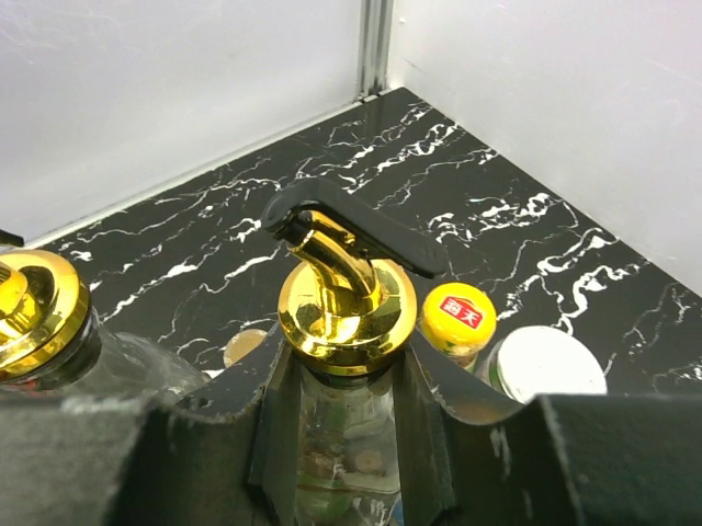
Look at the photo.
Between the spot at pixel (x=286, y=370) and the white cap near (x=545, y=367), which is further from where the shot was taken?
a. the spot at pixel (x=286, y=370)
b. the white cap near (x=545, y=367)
b
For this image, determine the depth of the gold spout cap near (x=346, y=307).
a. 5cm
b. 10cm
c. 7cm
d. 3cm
b
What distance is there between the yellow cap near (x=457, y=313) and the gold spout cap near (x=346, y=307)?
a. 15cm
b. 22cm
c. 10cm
c
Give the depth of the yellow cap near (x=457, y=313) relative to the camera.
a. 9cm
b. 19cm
b
